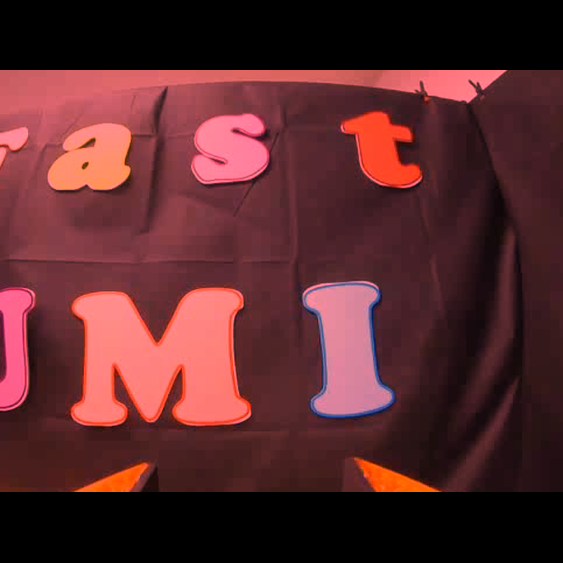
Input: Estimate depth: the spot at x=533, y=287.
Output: 74.5 centimeters
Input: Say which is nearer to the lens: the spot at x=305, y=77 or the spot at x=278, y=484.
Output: the spot at x=278, y=484
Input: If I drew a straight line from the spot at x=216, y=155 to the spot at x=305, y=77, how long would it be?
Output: 176.1 centimeters
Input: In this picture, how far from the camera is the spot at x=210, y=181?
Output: 84.9 centimeters
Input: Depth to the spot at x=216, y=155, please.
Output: 87.5 centimeters
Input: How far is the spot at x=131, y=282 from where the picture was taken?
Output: 73.6 centimeters
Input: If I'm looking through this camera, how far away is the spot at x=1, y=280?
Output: 68.2 centimeters
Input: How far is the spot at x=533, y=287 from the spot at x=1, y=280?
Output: 123.5 centimeters
